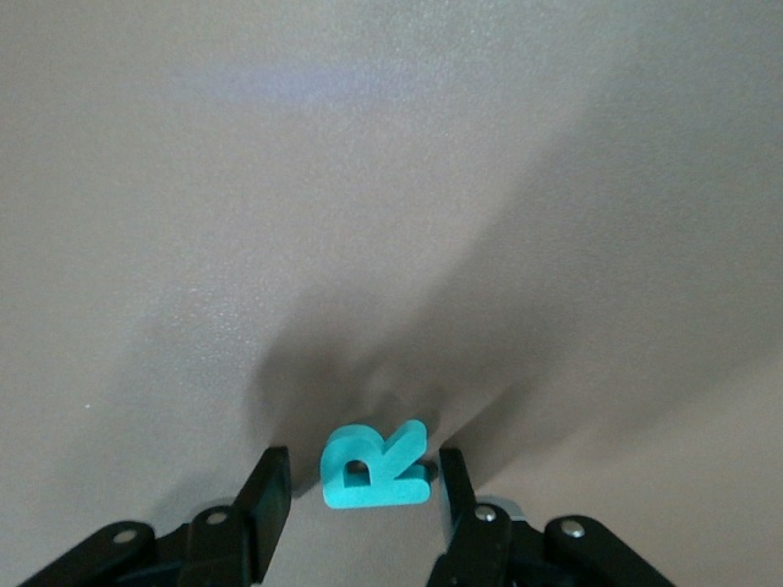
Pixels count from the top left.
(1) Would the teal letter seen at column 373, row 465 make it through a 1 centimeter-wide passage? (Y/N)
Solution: N
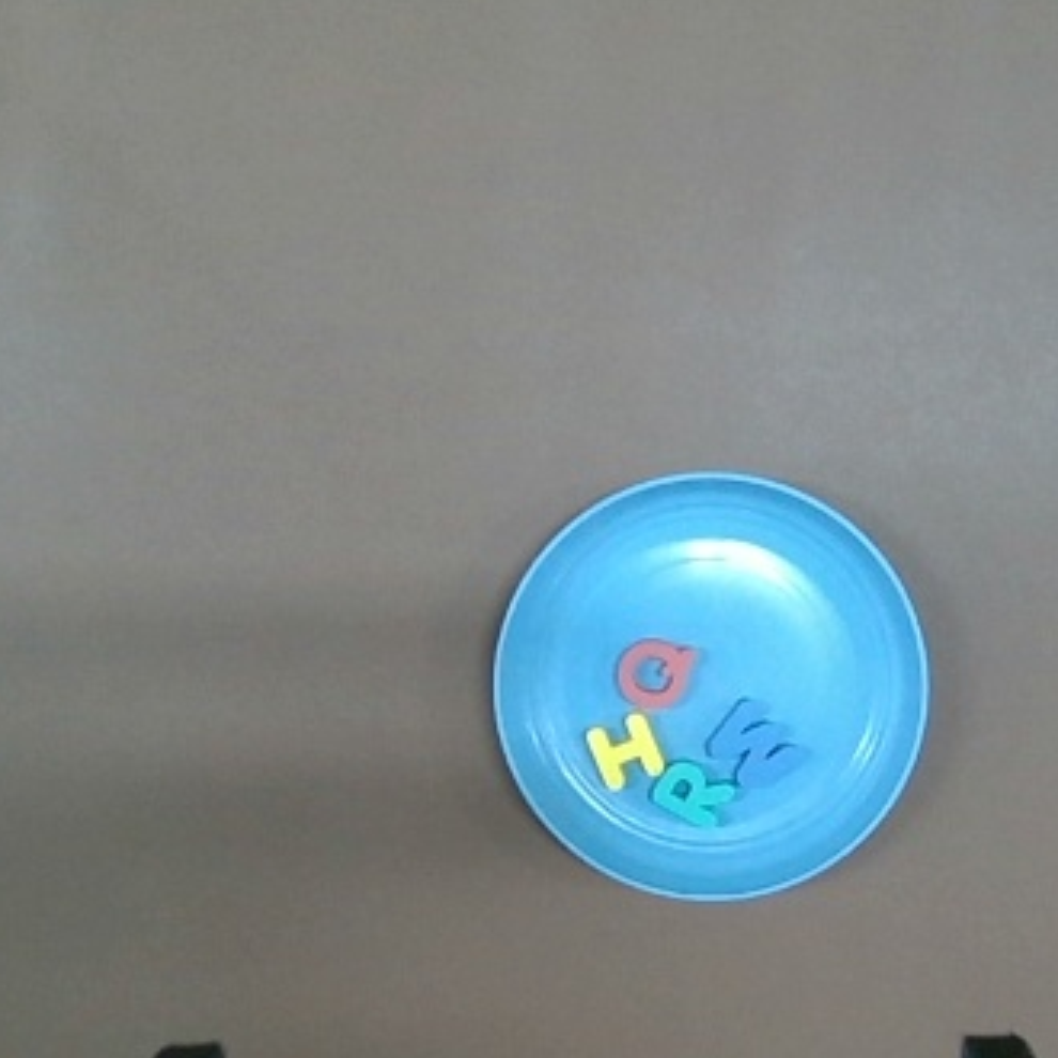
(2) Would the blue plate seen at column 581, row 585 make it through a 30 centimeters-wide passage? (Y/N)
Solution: Y
